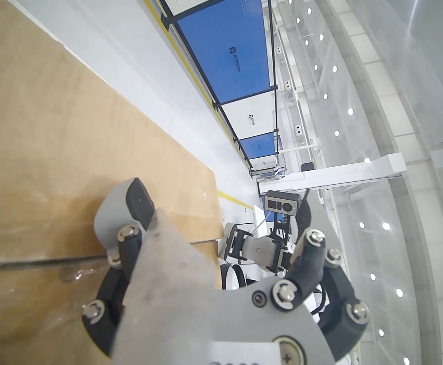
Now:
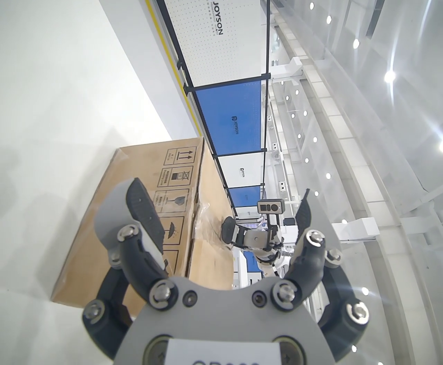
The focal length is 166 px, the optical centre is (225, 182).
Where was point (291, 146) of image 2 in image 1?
[306, 81]
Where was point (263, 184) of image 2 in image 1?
[276, 130]
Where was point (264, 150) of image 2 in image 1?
[274, 88]
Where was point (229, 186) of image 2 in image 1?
[239, 137]
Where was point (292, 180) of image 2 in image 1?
[309, 122]
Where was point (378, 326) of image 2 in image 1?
[400, 261]
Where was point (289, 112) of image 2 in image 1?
[302, 38]
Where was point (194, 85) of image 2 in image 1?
[174, 13]
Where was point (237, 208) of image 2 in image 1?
[251, 160]
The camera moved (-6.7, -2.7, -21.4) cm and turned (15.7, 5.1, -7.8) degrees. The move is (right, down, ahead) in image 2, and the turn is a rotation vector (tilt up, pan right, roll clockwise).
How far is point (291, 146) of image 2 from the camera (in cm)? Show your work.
Same point in image 1: (306, 81)
Lens distortion: small
With the camera's turn undone = (306, 81) rotated by (-15.7, -5.1, 7.8) degrees = (289, 147)
Disparity in x = 289 - 291 = -2 px, too small to triangulate
Depth by eye: about 770.2 cm
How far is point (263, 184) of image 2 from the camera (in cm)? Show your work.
Same point in image 1: (276, 130)
Lens distortion: small
With the camera's turn undone = (276, 130) rotated by (-15.7, -5.1, 7.8) degrees = (262, 183)
Disparity in x = 262 - 263 = -1 px, too small to triangulate
Depth by eye: about 428.4 cm
